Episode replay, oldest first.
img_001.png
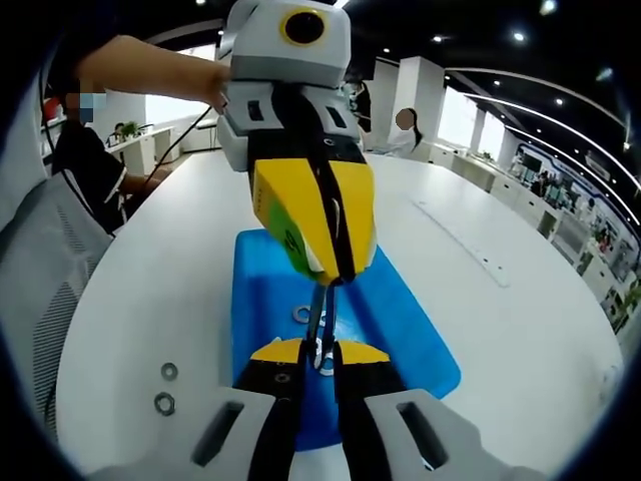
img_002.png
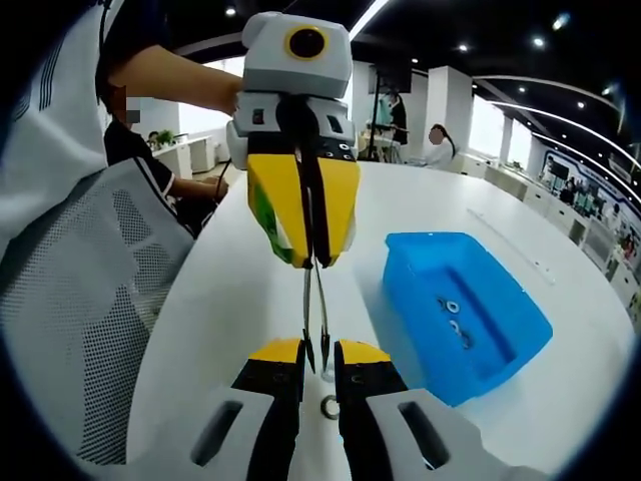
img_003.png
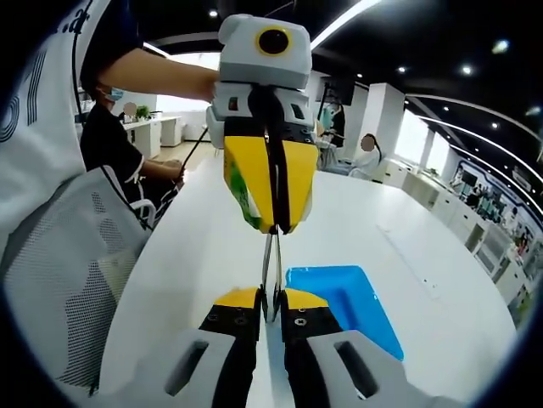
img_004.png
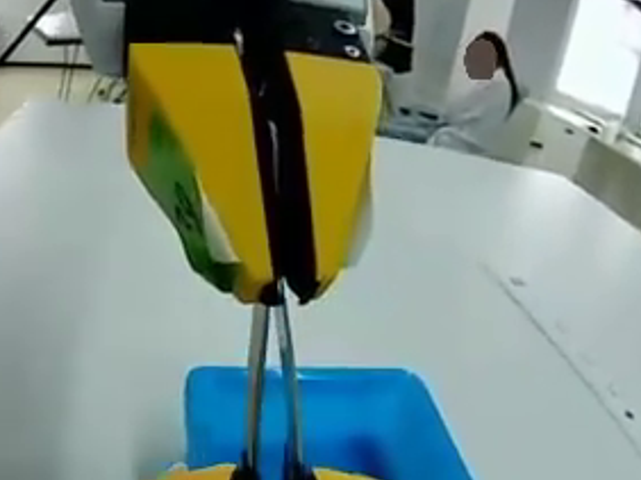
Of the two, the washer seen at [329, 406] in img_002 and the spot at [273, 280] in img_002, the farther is the spot at [273, 280] in img_002.
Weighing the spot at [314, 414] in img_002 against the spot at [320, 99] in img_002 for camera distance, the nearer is the spot at [314, 414] in img_002.
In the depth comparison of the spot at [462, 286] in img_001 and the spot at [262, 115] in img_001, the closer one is the spot at [262, 115] in img_001.
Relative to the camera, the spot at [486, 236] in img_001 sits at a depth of 0.357 meters.
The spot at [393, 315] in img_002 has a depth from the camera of 0.187 meters.
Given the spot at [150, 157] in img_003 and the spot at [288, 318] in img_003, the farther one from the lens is the spot at [150, 157] in img_003.
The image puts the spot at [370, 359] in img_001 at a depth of 0.082 meters.
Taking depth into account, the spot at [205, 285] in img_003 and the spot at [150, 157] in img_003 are 3.427 meters apart.
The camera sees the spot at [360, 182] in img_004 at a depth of 0.093 meters.
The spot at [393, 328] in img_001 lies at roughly 0.150 meters from the camera.
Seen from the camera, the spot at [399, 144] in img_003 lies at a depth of 3.672 meters.
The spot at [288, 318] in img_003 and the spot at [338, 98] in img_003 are 2.050 meters apart.
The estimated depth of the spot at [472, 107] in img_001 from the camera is 3.389 meters.
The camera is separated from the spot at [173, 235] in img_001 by 0.245 meters.
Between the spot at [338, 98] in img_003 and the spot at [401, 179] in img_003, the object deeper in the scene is the spot at [401, 179] in img_003.
